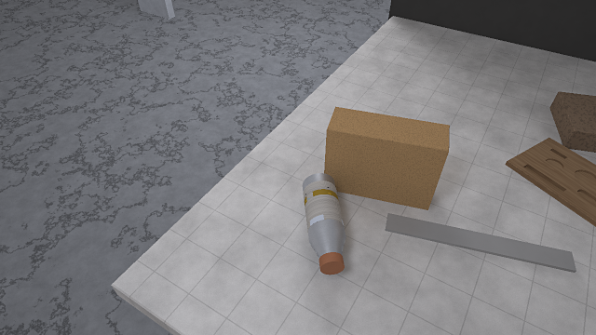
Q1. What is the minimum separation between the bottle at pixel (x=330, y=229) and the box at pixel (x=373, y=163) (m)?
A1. 0.007

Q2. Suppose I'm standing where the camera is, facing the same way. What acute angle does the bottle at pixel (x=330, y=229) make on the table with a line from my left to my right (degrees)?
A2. 85

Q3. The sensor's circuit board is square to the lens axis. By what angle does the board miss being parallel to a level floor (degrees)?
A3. 46

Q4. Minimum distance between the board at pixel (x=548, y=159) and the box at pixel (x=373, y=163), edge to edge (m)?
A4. 0.140

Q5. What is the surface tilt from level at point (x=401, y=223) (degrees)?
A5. 0

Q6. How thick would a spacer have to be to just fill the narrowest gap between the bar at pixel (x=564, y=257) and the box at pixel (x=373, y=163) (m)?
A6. 0.024

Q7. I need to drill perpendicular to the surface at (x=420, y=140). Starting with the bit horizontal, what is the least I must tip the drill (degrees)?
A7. 88

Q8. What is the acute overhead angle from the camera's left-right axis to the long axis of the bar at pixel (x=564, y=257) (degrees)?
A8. 16

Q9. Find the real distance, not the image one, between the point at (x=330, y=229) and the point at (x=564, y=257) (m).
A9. 0.309

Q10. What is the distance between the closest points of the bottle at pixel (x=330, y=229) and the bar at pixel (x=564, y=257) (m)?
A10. 0.063

